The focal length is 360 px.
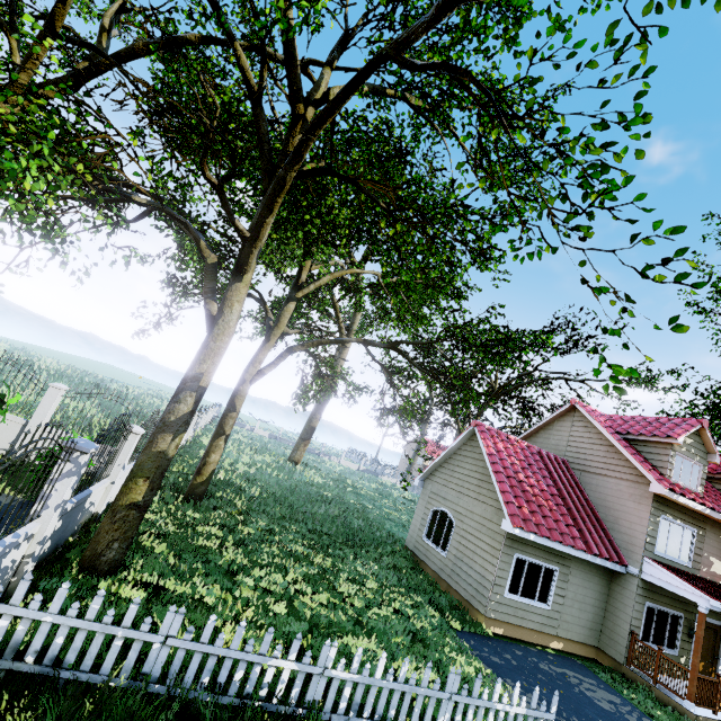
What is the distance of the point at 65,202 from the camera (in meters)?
9.60

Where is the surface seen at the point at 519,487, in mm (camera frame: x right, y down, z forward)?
(5925, 4710, 13398)

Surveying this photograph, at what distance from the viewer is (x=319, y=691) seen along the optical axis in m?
5.55

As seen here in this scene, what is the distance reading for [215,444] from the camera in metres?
12.2

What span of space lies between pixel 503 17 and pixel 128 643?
43.5ft

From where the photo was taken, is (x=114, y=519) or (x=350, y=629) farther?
(x=350, y=629)

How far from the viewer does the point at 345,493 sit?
26344 mm

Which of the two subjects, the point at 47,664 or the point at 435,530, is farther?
the point at 435,530

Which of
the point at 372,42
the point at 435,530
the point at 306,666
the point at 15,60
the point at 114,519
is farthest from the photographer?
the point at 435,530

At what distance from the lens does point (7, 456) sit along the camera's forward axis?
4.21 meters

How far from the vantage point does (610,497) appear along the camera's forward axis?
1445cm

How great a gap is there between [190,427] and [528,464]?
18251 mm

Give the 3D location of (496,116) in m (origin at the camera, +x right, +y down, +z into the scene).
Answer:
(1.95, -3.50, 5.17)

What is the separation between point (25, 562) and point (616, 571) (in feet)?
56.1

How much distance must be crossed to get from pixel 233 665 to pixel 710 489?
19448 millimetres

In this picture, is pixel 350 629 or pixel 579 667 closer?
pixel 350 629

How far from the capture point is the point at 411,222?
29.2 feet

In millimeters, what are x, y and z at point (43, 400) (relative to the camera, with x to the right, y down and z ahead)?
(-10089, 1272, 11469)

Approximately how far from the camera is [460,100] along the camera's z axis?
10.8 meters

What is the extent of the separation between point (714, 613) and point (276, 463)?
24.4 meters

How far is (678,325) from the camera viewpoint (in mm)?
4277

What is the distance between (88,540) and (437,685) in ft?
25.4

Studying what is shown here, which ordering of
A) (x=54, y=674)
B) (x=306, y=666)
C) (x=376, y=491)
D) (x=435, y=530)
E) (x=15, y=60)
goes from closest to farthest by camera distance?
(x=54, y=674)
(x=306, y=666)
(x=15, y=60)
(x=435, y=530)
(x=376, y=491)
